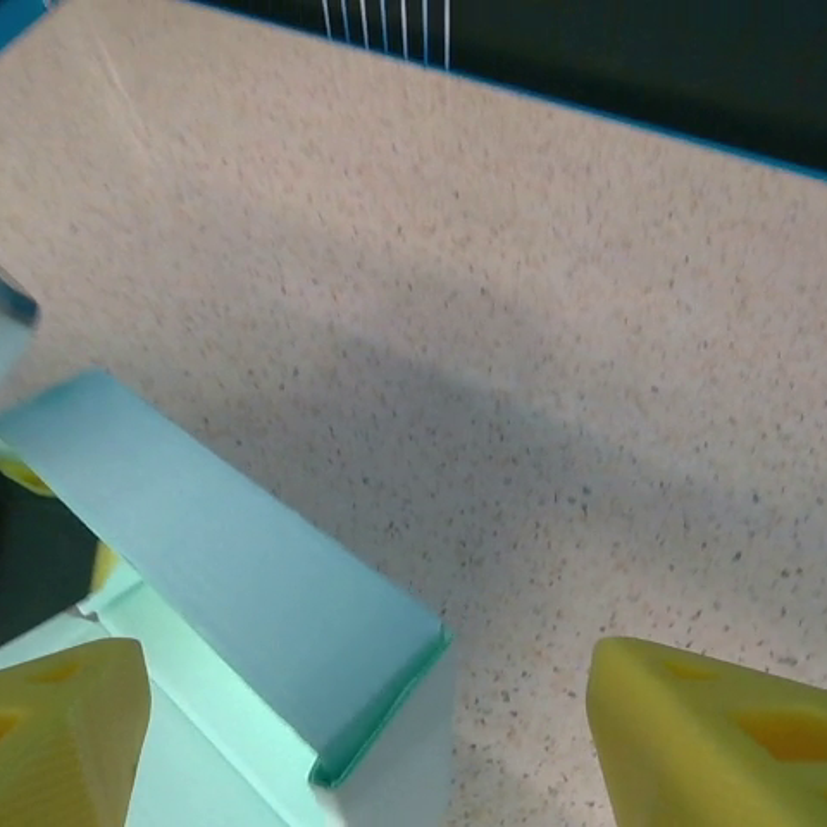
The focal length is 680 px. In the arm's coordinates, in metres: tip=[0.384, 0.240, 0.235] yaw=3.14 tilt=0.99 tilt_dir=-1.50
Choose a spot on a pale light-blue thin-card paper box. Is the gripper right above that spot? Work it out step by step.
Pale light-blue thin-card paper box: at (304, 676)
Spot straight below the gripper: (393, 712)
Gap right in the image ≈ -0.018 m
Gap up in the image ≈ 0.007 m
Image right, in the arm's axes = (cos(yaw), sin(yaw)) = (cos(3.14), sin(3.14)) = (-1.000, 0.002)
Image up, in the arm's axes = (-sin(yaw), cos(yaw)) = (-0.002, -1.000)
Move = gap right × image right + gap up × image up = -0.018 × (-1.000, 0.002) + 0.007 × (-0.002, -1.000) = (0.018, -0.007) m
Goal = tip + move = (0.384, 0.240) + (0.018, -0.007) = (0.402, 0.233) m
Length of the move = √(0.018² + (-0.007)²) = 0.019 m
Lined up (within 0.02 m)? 0.019 < 0.02, so yes
